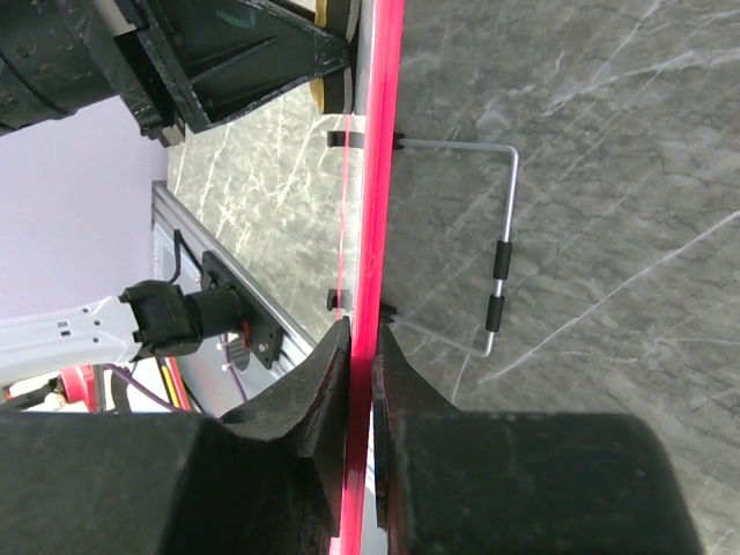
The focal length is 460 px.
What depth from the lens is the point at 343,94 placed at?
239 millimetres

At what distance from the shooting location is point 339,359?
10.8 cm

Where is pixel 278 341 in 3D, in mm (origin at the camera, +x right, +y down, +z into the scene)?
(-123, 81, 554)

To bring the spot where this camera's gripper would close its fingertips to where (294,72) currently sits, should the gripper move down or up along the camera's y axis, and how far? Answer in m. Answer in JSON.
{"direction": "up", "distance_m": 0.118}

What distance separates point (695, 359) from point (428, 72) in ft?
0.838

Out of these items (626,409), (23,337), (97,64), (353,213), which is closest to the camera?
(97,64)

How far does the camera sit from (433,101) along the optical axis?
0.336 meters

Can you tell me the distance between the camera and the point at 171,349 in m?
0.529

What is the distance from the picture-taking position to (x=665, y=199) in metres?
0.243

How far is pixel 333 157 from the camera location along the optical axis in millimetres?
428

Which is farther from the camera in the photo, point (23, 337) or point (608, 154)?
point (23, 337)

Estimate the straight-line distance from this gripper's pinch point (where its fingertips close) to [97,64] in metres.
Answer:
0.147

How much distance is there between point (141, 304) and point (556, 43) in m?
0.480

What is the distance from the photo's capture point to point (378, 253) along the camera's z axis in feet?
0.368

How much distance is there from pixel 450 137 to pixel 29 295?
0.738 metres

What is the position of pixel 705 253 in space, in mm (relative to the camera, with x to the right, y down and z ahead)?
(170, -11, 234)

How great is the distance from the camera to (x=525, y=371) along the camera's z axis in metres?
0.324

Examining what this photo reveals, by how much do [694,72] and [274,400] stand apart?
0.258 metres

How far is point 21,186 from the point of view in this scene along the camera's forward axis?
0.635 metres

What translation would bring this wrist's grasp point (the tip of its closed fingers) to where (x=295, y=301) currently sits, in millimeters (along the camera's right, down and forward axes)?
(-91, 11, 373)

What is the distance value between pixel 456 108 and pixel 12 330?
18.70 inches

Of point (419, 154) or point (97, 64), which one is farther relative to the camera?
point (419, 154)

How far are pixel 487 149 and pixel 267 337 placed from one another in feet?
1.197

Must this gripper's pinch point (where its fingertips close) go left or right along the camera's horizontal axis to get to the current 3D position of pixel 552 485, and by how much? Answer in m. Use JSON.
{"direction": "right", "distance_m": 0.017}

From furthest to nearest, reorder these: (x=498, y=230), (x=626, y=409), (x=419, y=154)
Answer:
(x=419, y=154) > (x=498, y=230) > (x=626, y=409)

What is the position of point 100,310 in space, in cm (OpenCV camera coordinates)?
(-30.4, 3.8, 49.1)

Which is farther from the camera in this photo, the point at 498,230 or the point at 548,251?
the point at 498,230
